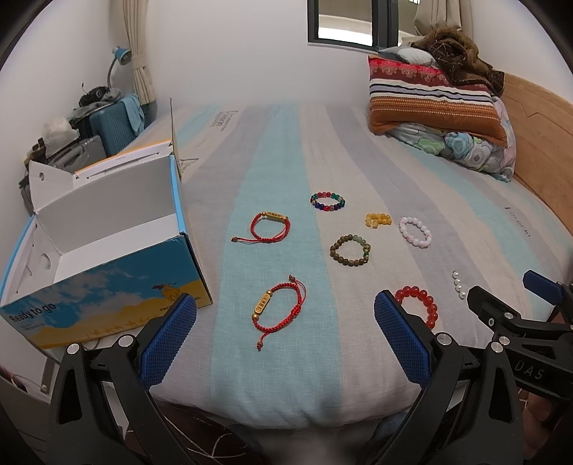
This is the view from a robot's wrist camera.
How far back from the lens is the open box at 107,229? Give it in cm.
About 32.9 cm
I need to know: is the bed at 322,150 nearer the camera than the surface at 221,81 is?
Yep
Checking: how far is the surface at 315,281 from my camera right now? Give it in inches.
About 11.1 in
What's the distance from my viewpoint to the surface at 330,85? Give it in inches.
About 41.0 in
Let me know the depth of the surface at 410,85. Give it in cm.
About 69.7 cm
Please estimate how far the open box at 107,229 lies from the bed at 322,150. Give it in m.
About 0.628 m
